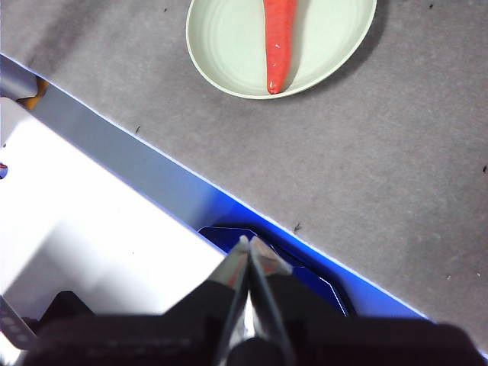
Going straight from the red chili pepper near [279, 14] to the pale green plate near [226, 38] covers 3.1 inches.
